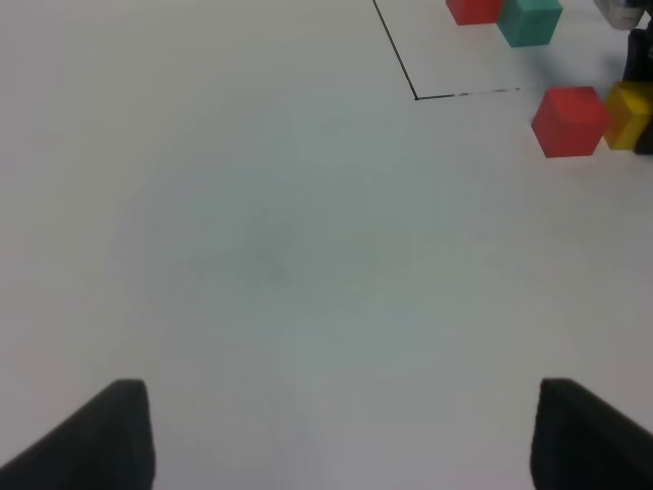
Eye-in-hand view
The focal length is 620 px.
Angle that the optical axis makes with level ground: 54 degrees
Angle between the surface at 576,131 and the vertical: 8 degrees
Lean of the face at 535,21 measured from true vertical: 1 degree
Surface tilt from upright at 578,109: 87 degrees
